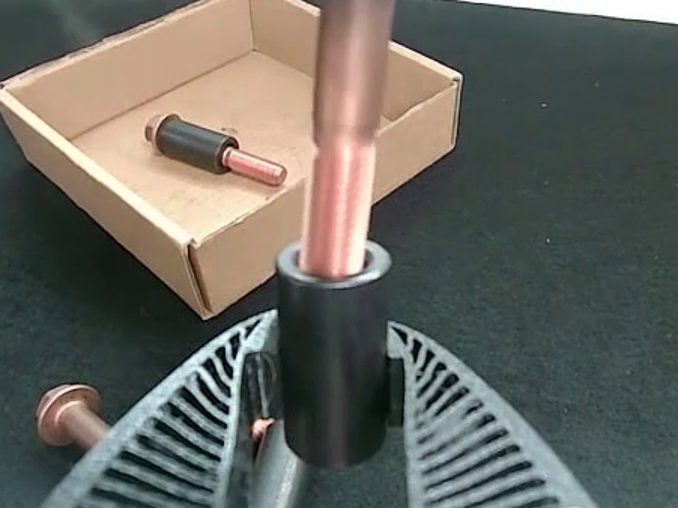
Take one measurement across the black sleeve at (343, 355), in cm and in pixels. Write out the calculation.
Real size ≈ 1.8 cm
Opposite edges: (278, 355), (387, 355)
Size in the image = 387 − 278 = 109 px
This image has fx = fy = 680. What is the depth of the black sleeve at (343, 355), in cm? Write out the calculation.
Depth = focal length × real size ÷ size in the image = 680 × 1.8 ÷ 109 = 11.2 cm
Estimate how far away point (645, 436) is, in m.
0.234
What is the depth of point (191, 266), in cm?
26.0
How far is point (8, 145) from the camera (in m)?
0.383
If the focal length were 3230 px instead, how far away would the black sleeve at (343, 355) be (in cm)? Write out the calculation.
Depth = focal length × real size ÷ size in the image = 3230 × 1.8 ÷ 109 = 53.3 cm
